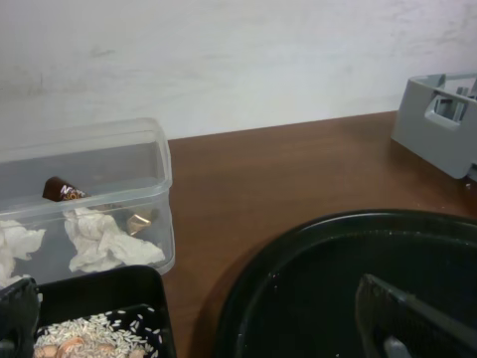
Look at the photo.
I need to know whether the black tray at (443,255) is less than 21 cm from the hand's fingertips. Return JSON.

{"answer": false}

